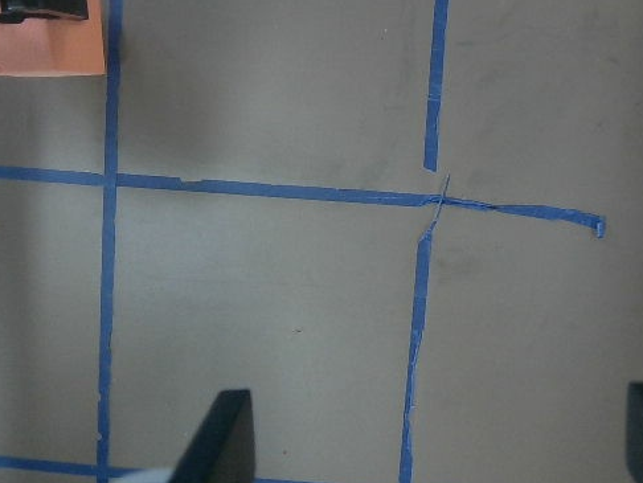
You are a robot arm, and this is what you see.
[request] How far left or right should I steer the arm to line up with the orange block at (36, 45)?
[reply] 24.0 centimetres left.
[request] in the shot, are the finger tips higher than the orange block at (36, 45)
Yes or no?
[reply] No.
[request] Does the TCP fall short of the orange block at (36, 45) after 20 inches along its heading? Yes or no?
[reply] No.
